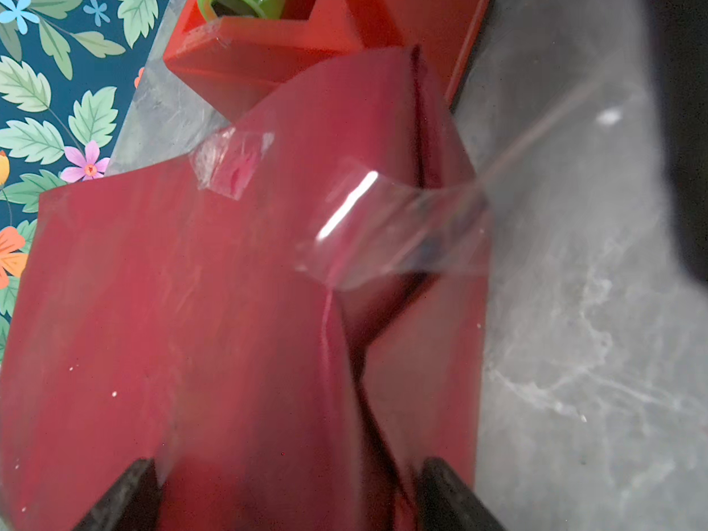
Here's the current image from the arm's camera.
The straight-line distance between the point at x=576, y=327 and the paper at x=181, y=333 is 0.113 m.
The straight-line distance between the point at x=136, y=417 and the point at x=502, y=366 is 0.112 m.
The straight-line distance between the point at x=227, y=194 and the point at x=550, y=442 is 0.111 m.
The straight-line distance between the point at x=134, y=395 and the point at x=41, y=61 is 0.454 m.
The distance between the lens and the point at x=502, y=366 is 0.129 m.
